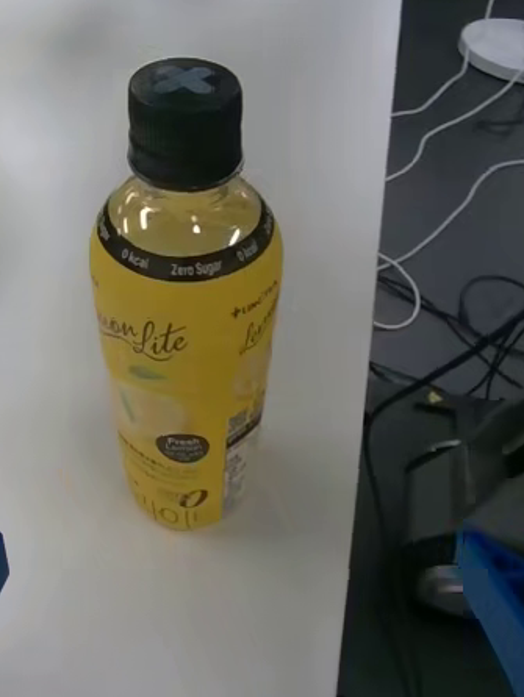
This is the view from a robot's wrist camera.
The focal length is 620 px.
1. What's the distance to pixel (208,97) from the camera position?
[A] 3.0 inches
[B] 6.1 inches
B
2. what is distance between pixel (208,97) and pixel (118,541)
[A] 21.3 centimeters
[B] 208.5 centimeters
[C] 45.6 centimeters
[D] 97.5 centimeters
A
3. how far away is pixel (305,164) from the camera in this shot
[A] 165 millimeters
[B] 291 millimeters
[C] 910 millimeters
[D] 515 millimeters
D
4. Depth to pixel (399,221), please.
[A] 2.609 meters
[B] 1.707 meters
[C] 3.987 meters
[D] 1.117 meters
B
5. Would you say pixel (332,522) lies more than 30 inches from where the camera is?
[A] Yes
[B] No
B
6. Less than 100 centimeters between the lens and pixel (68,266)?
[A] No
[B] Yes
B
